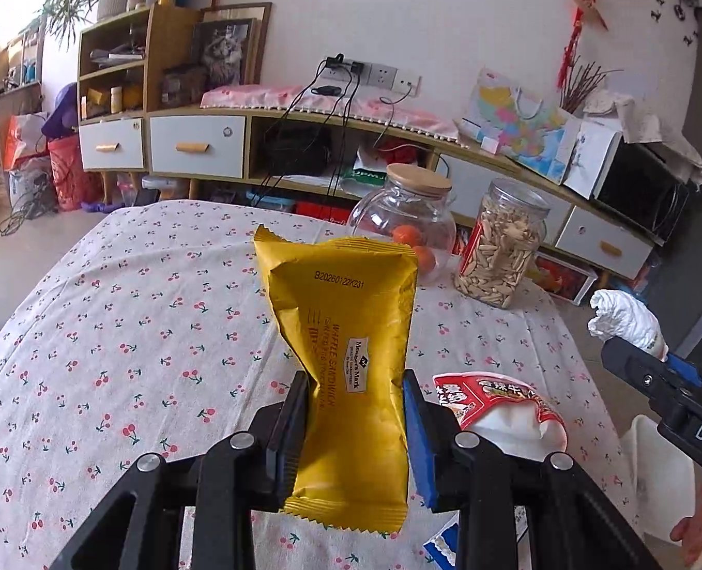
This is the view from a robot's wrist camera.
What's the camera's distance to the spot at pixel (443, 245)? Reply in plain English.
Somewhere near 39.3 cm.
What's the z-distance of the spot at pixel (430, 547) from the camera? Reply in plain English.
I'd say 14.9 cm.
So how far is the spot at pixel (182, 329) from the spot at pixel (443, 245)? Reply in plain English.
About 31.7 cm apart.
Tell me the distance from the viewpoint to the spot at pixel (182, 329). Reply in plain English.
About 27.5 cm from the camera.
